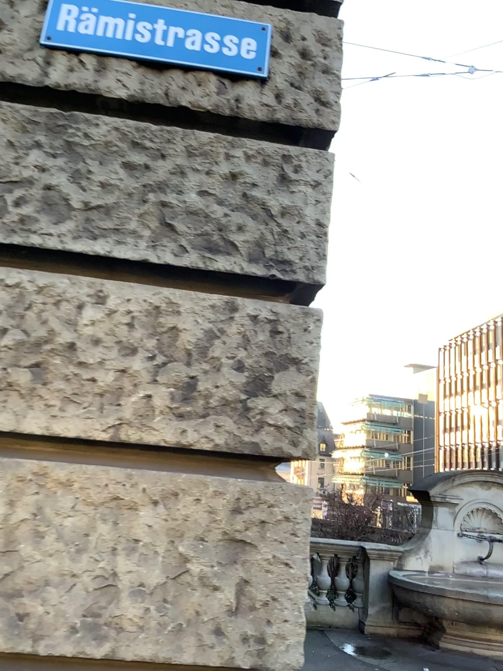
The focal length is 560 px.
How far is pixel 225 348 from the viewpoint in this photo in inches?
61.5

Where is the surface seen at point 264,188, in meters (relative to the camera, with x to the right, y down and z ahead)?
(0.04, -0.42, 1.69)

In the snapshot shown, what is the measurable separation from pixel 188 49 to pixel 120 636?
5.46ft

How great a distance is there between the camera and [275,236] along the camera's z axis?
1661mm

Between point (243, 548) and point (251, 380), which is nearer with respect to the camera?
point (243, 548)

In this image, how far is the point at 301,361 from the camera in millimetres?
1594

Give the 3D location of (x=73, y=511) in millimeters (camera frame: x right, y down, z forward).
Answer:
(-445, 459, 1409)

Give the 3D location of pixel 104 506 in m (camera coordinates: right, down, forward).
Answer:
(-0.37, 0.45, 1.42)

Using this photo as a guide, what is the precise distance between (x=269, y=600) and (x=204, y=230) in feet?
3.32

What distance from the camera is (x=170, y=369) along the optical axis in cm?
152

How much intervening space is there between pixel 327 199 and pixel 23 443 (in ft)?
3.68

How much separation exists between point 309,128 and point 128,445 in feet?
3.66

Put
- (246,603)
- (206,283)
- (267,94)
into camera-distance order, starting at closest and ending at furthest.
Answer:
1. (246,603)
2. (206,283)
3. (267,94)

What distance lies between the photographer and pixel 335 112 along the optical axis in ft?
5.86

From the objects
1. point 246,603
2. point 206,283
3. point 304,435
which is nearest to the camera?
point 246,603

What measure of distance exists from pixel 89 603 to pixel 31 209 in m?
1.05

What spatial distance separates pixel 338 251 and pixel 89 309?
756mm

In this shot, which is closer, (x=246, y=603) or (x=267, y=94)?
(x=246, y=603)

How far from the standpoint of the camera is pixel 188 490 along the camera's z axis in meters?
1.45

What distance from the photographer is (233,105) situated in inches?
69.2

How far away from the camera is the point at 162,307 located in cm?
156

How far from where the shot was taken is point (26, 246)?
5.21 ft

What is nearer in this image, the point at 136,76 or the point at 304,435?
the point at 304,435
